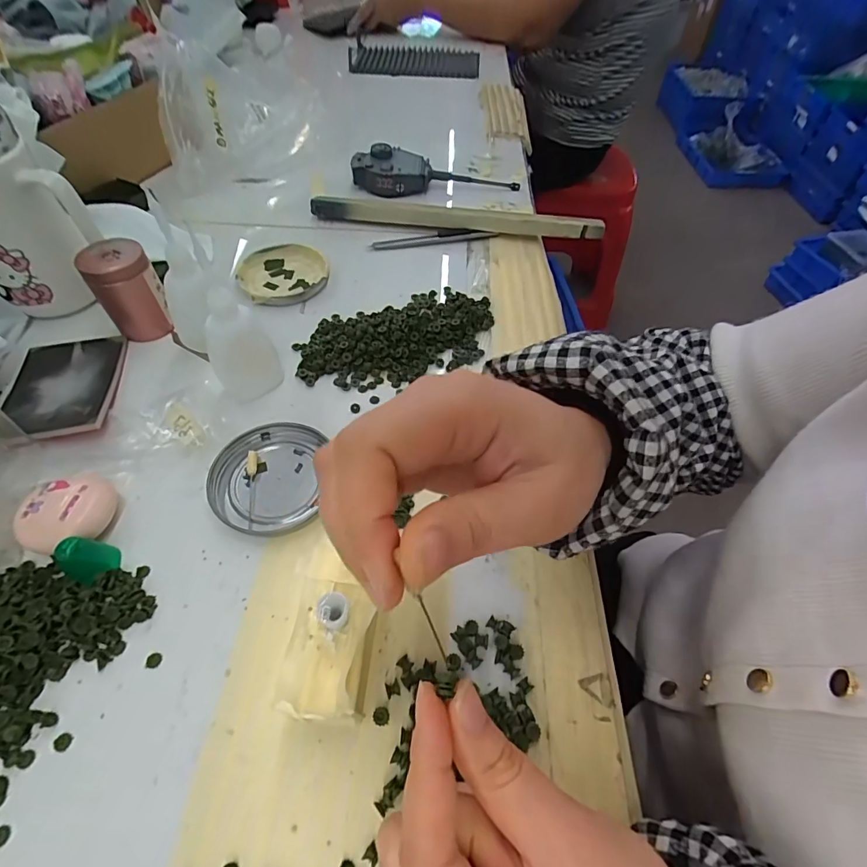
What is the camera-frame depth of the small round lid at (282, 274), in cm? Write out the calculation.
Edge pixels: (237, 282), (328, 264)
Actual size parallel to the image plane ≈ 8.5 cm
Apparent size = sqrt((328 - 237)^2 + (282 - 264)^2) = 93 px
Focal length ≈ 450 px
Distance = focal length * actual size / apparent size = 450 * 8.5 / 93 = 41.1 cm
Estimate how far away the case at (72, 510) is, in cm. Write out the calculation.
Edge pixels: (13, 532), (118, 494)
Actual size parallel to the image plane ≈ 6.5 cm
Apparent size = sqrt((118 - 13)^2 + (532 - 494)^2) = 112 px
Distance = focal length * actual size / apparent size = 450 * 6.5 / 112 = 26.1 cm
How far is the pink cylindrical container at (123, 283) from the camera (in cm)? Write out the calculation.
Edge pixels: (99, 241), (158, 339)
Actual size parallel to the image plane ≈ 8.8 cm
Apparent size = sqrt((158 - 99)^2 + (339 - 241)^2) = 114 px
Distance = focal length * actual size / apparent size = 450 * 8.8 / 114 = 34.7 cm
